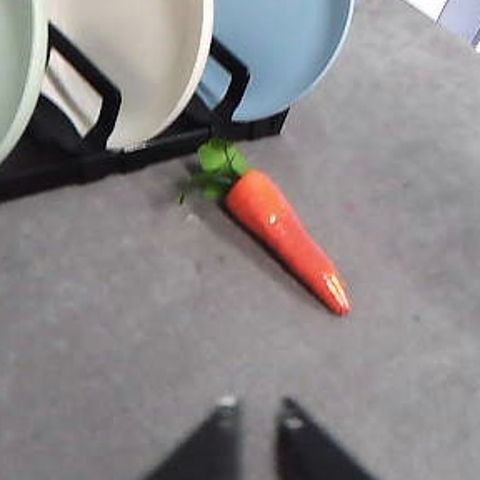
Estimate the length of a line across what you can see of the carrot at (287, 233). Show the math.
Physical size ≈ 16.3 cm
Edges: (200, 152), (343, 284)
Size in pixels = √((343 - 200)² + (284 - 152)²) = 195 px
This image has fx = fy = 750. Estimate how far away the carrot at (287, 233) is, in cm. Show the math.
Depth = focal length · physical size / size in pixels = 750 · 16.3 / 195 = 62.7 cm
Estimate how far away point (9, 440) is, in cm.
42.4
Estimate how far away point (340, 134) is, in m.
0.773
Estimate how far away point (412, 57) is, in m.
0.963
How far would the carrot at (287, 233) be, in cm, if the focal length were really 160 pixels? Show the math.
Depth = focal length · physical size / size in pixels = 160 · 16.3 / 195 = 13.4 cm
